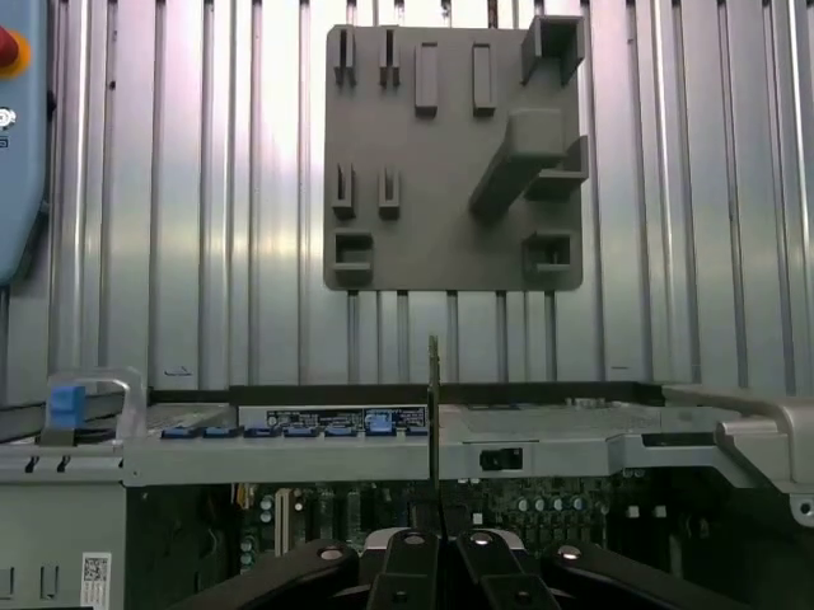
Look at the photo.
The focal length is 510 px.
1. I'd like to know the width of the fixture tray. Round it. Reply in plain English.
I'd put it at 20 centimeters.
